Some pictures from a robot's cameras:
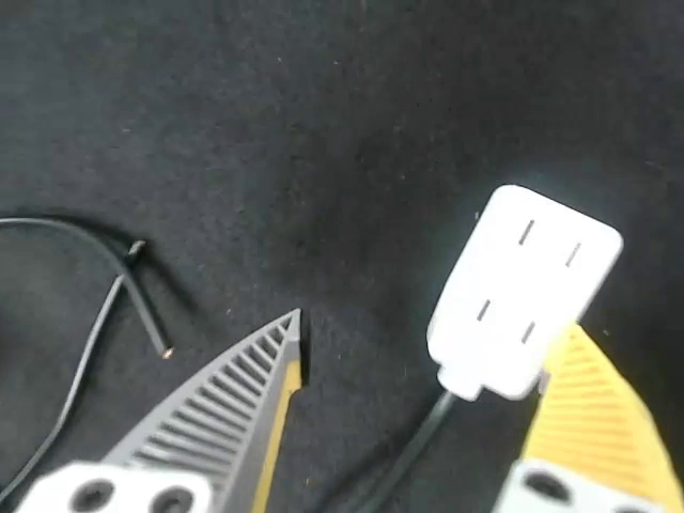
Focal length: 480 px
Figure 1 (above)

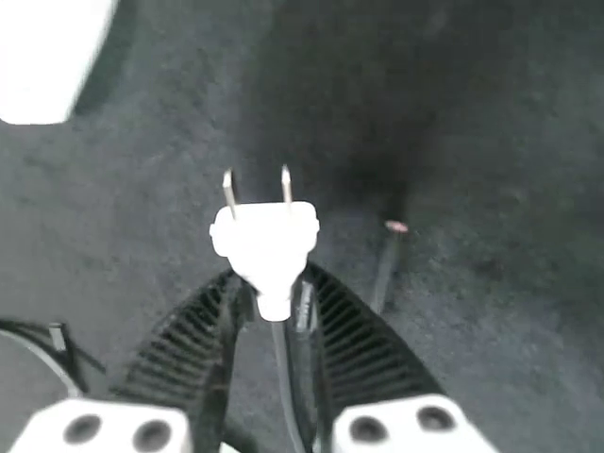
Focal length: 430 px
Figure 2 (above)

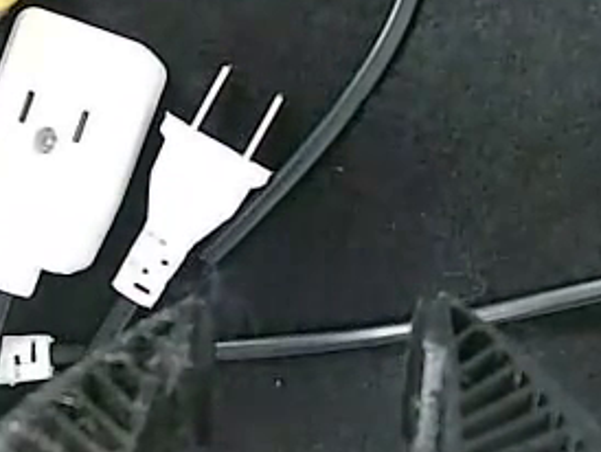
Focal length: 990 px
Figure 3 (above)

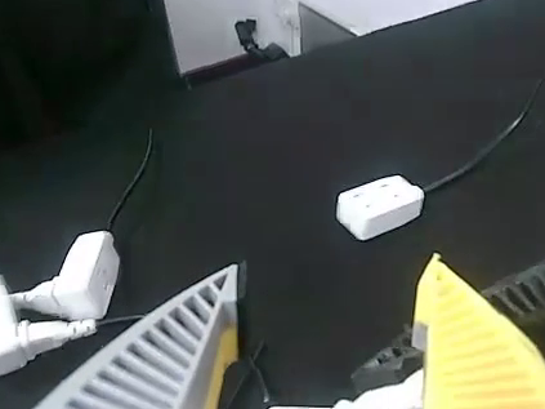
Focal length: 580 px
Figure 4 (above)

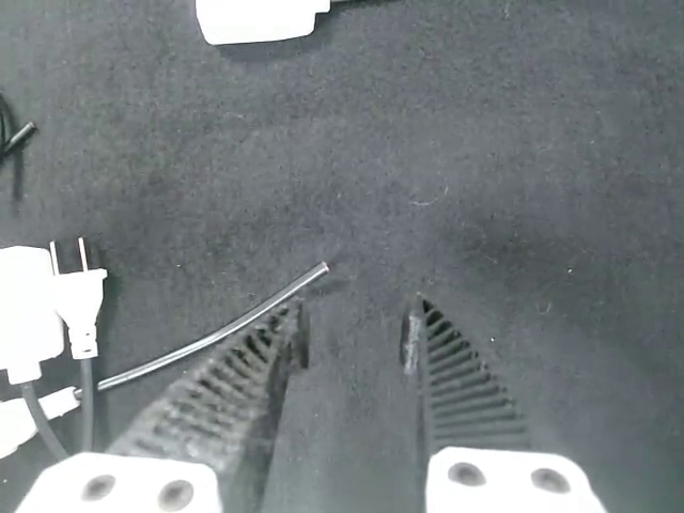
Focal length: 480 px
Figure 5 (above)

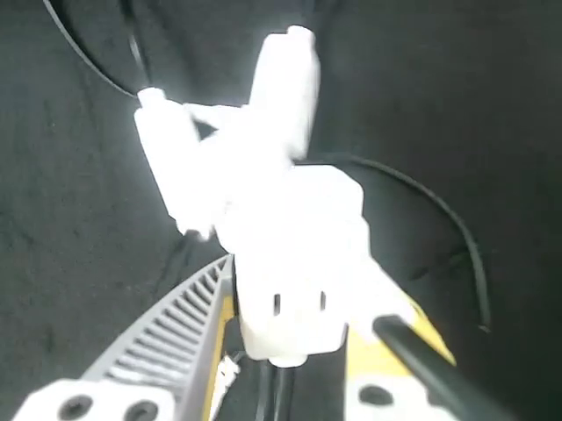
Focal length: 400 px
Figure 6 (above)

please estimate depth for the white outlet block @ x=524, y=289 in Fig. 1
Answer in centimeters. Maybe 12.1 cm.
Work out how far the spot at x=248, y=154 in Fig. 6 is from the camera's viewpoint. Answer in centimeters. The spot at x=248, y=154 in Fig. 6 sits about 15.8 cm away.
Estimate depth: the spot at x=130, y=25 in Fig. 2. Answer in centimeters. Roughly 13.3 cm.
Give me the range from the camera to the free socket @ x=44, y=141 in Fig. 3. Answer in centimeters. It's 19.7 cm away.
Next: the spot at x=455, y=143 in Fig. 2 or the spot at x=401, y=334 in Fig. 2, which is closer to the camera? Closer: the spot at x=455, y=143 in Fig. 2
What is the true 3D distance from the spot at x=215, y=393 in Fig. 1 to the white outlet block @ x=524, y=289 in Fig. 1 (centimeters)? Roughly 7.7 cm in a straight line.
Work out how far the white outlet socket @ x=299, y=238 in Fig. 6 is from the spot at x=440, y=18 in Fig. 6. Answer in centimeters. Roughly 14.2 cm in a straight line.
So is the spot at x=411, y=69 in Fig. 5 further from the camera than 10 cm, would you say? yes
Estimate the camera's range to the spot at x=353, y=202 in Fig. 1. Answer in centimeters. I'd say 14.5 cm.
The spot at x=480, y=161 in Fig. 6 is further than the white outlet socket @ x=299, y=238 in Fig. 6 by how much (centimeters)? Something like 7.2 cm.
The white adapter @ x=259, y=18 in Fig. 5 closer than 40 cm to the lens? yes
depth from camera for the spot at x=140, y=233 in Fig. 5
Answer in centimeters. 21.5 cm from the camera.
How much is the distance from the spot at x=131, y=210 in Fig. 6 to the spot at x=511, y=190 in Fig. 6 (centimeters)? About 17.8 cm, straight-line.
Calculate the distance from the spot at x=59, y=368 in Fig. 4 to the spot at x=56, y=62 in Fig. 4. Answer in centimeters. Around 29.5 cm, point to point.
